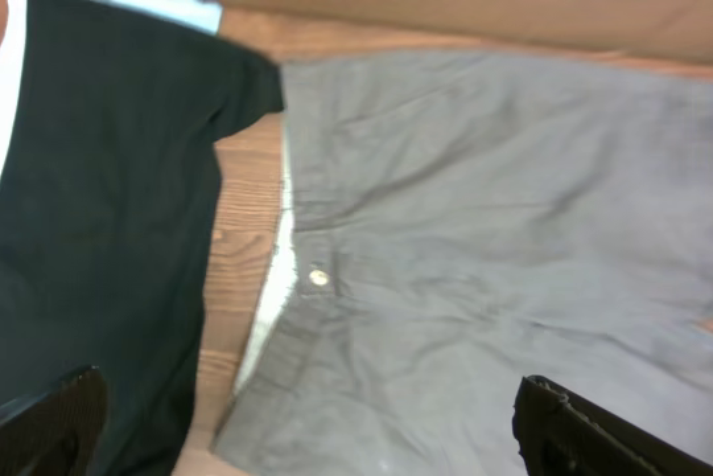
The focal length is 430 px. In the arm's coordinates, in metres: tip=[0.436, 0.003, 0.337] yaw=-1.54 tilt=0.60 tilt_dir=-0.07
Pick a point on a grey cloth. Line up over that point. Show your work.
Grey cloth: at (510, 206)
Going straight down, the gripper lands at: (286, 320)
Offset right in the picture ≈ 0.242 m
Offset up in the picture ≈ 0.125 m
Picture right, in the arm's axes = (cos(yaw), sin(yaw)) = (cos(-1.54), sin(-1.54)) = (0.031, -1.000)
Picture up, in the arm's axes = (-sin(yaw), cos(yaw)) = (1.000, 0.031)
Move = offset right * picture right + offset up * picture up = 0.242 * (0.031, -1.000) + 0.125 * (1.000, 0.031) = (0.133, -0.238) m
New position = tip + move = (0.436, 0.003) + (0.133, -0.238) = (0.569, -0.235) m
Distance to move = sqrt(0.133^2 + (-0.238)^2) = 0.273 m
Lined up before moving (within 0.02 m)? 0.273 >= 0.02, so no
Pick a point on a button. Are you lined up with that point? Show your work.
Button: at (318, 277)
Going straight down, the gripper lands at: (286, 320)
Offset right in the picture ≈ 0.032 m
Offset up in the picture ≈ 0.044 m
Picture right, in the arm's axes = (cos(yaw), sin(yaw)) = (cos(-1.54), sin(-1.54)) = (0.031, -1.000)
Picture up, in the arm's axes = (-sin(yaw), cos(yaw)) = (1.000, 0.031)
Move = offset right * picture right + offset up * picture up = 0.032 * (0.031, -1.000) + 0.044 * (1.000, 0.031) = (0.045, -0.031) m
New position = tip + move = (0.436, 0.003) + (0.045, -0.031) = (0.481, -0.028) m
Distance to move = sqrt(0.045^2 + (-0.031)^2) = 0.055 m
Lined up (within 0.02 m)? 0.055 >= 0.02, so no
